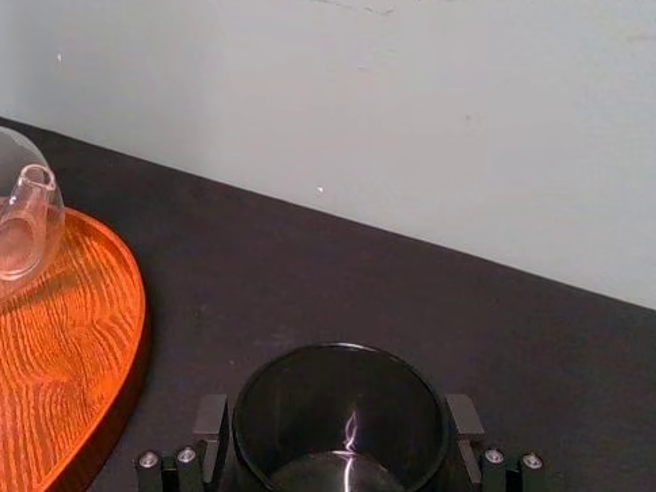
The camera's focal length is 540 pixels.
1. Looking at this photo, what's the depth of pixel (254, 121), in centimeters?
The camera is 41.4cm from pixel (254, 121).
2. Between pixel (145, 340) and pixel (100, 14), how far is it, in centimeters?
Roughly 31.9cm.
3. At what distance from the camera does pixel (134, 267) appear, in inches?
I'd say 12.2in.
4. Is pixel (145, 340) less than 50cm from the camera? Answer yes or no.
yes
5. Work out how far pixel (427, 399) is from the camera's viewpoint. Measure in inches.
The depth is 7.0in.
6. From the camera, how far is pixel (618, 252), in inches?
12.5in, roughly.
